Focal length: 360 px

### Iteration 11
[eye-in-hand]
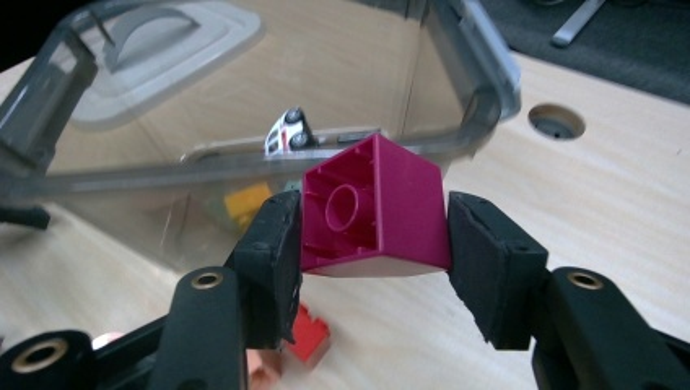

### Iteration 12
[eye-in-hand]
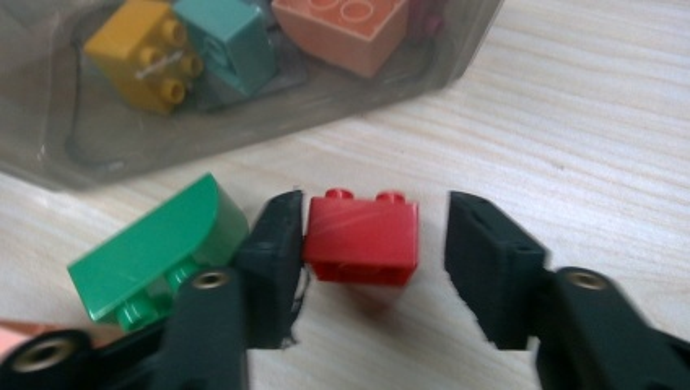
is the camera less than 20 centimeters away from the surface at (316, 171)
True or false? True
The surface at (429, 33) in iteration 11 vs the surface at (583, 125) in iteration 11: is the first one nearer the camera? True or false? True
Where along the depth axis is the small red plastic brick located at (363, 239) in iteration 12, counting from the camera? Maybe 8.8 centimeters.
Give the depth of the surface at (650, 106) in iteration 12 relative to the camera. I'd estimate 14.9 centimeters.
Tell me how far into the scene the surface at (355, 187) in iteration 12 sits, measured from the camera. 14.0 centimeters.
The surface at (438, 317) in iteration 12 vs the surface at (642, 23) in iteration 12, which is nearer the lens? The surface at (438, 317) in iteration 12, it seems.
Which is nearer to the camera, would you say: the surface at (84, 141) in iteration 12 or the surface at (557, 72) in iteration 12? The surface at (84, 141) in iteration 12 is the nearer one.
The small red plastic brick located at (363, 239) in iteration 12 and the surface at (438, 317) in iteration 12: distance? I'd say 5.1 centimeters.
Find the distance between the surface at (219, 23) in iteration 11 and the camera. It's about 24.6 centimeters away.
